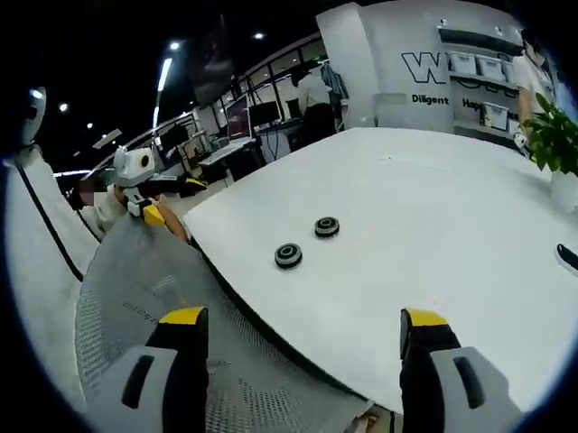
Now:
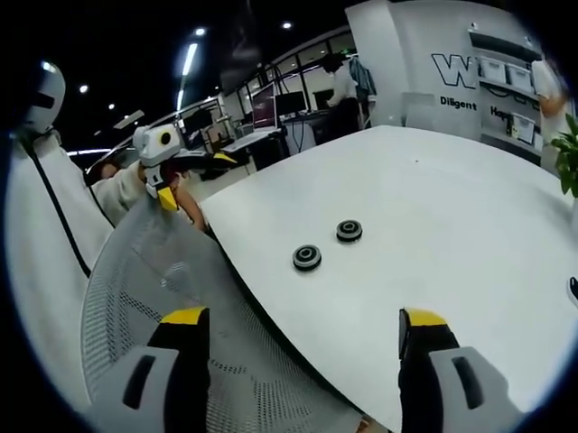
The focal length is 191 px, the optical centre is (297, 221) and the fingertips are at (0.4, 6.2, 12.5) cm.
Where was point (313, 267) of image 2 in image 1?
[294, 263]
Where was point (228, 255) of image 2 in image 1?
[212, 263]
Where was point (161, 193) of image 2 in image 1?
[147, 209]
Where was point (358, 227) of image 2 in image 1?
[335, 222]
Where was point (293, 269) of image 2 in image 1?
[275, 267]
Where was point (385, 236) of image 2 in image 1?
[363, 230]
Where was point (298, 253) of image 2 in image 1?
[279, 252]
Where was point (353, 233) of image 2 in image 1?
[330, 228]
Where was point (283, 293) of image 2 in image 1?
[268, 290]
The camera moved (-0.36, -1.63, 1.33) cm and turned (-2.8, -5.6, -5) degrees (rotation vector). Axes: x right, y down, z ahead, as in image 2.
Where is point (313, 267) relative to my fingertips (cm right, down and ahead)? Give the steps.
In image 1: (294, 263)
Lens distortion: small
With the camera's turn undone = (294, 263) rotated by (2.8, 5.6, 5) degrees = (309, 254)
Shift in y = 254 − 267 = -13 px
Pixels from centre = 254 − 221 = 33 px
Depth = (focal length × move down − pixels from centre × move ahead) ÷ shift = (191 × (-1.63) − 33 × 1.33) ÷ (-13) = (-311.33 − 43.89) ÷ (-13) = -355.22 ÷ (-13) = 27.3 cm
Right of the camera = (x − centre x) × depth ÷ focal length = (313 − 297) × 27.3 ÷ 191 = 2.3 cm
Down from the camera = (y − centre y) × depth ÷ focal length = (267 − 221) × 27.3 ÷ 191 = 6.6 cm
Offset = (right, down, depth) − fingertips = (2.3, 6.6, 27.3) − (0.4, 6.2, 12.5) = (1.9, 0.4, 14.8) cm
Between the fingers? no
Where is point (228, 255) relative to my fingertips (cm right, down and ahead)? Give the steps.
In image 1: (212, 263)
Lens distortion: small
With the camera's turn undone = (212, 263) rotated by (2.8, 5.6, 5) degrees = (231, 246)
Shift in y = 246 − 255 = -9 px, too small to triangulate
Depth ≈ 35.3 cm
Right of the camera ≈ -13.6 cm
Down from the camera ≈ 6.7 cm
Offset = (right, down, depth) − fingertips = (-13.6, 6.7, 35.3) − (0.4, 6.2, 12.5) = (-14.0, 0.5, 22.8) cm
Between the fingers? no
